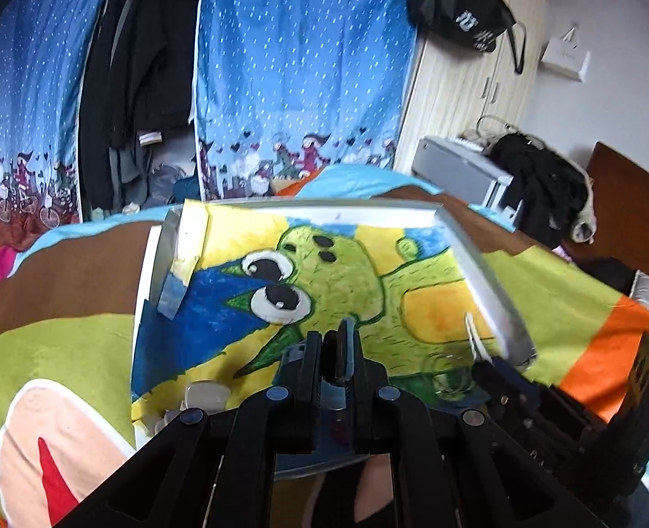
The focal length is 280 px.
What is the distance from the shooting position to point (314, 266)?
0.281m

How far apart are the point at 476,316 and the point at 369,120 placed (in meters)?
0.679

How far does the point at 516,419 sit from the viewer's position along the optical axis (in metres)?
0.125

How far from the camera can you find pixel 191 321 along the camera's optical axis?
0.692 feet

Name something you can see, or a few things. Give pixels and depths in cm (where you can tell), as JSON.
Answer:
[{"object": "grey-white cabinet", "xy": [459, 166], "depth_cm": 74.4}, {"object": "blue dotted wardrobe curtain", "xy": [300, 75], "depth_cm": 66.5}, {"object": "wooden headboard", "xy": [631, 202]}]

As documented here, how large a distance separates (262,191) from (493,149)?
795 mm

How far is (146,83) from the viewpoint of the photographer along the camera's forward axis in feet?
1.804

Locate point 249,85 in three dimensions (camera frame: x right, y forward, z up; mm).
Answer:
(-213, 645, 503)

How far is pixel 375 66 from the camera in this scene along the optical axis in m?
0.651

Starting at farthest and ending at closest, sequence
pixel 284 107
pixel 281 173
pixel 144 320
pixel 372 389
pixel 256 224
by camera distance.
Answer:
pixel 281 173
pixel 284 107
pixel 256 224
pixel 144 320
pixel 372 389

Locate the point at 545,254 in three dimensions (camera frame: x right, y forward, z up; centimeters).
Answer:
(42.6, 41.2, 2.0)

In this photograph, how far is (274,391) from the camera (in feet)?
0.246

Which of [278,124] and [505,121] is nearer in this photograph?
[278,124]

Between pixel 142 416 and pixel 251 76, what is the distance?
0.807m

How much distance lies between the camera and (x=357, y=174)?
1.562 feet

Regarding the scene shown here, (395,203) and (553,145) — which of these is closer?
(395,203)

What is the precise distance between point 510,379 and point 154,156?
134.0 centimetres

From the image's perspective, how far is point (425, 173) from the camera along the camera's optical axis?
2.994 feet
